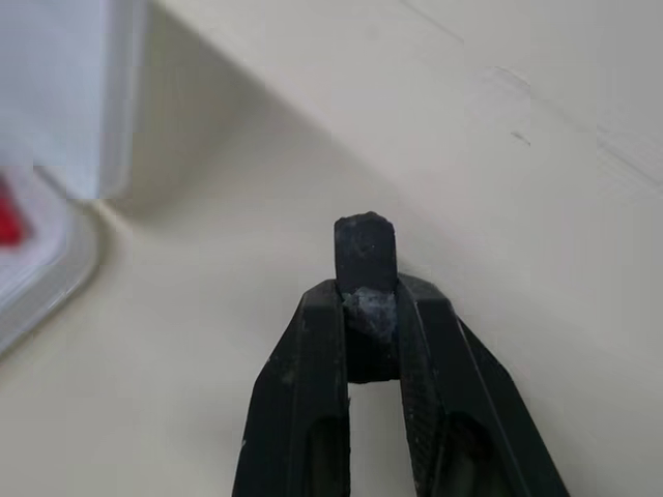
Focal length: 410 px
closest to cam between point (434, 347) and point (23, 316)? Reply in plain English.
Point (434, 347) is in front.
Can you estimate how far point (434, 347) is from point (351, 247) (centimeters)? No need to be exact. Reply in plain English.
roughly 3 centimetres
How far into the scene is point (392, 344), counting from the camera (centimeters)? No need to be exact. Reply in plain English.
Somewhere near 8 centimetres.
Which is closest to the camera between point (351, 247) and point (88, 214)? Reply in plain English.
Point (351, 247).
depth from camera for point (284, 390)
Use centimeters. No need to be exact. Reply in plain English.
Around 6 centimetres.
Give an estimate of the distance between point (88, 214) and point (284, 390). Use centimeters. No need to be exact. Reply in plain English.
Looks like 11 centimetres.
